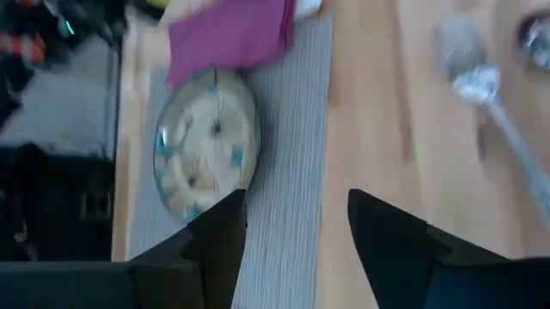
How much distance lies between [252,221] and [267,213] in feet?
0.083

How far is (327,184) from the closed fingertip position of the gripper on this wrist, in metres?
0.180

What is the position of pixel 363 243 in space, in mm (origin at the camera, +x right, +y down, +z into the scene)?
(30, 28, 92)

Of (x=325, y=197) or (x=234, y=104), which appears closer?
(x=325, y=197)

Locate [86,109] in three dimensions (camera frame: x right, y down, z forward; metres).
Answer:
(-0.440, -0.112, 0.654)

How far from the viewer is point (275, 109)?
1.091ft

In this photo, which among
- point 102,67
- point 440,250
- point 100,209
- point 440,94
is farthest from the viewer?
point 102,67

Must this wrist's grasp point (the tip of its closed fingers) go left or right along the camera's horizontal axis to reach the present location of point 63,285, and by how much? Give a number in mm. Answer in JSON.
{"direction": "left", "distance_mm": 38}

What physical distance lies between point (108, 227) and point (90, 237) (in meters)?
0.078

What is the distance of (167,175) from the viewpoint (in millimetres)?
411

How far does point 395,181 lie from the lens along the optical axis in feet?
0.809

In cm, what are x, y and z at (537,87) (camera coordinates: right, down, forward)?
(18.9, -5.0, 19.9)

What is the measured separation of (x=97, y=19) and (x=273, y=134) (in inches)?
21.88

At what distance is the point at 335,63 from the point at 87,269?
29.6cm

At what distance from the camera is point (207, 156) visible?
14.95 inches

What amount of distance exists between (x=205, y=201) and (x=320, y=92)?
0.198 m

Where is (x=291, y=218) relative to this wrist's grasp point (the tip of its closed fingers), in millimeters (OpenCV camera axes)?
(9, 48, 193)

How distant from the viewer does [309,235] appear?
28.8 cm

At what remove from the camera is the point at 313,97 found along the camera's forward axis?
305mm

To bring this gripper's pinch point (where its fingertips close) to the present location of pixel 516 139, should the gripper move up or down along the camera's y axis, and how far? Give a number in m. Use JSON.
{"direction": "up", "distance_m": 0.031}

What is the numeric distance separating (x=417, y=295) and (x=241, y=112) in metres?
0.307

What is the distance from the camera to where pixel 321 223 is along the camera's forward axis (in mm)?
282

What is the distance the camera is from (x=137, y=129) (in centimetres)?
50.9

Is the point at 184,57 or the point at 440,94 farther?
the point at 184,57

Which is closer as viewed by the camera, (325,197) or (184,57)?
(325,197)

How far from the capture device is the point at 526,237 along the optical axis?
19.3 centimetres

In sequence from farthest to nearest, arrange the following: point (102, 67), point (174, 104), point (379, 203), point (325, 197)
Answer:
point (102, 67) → point (174, 104) → point (325, 197) → point (379, 203)
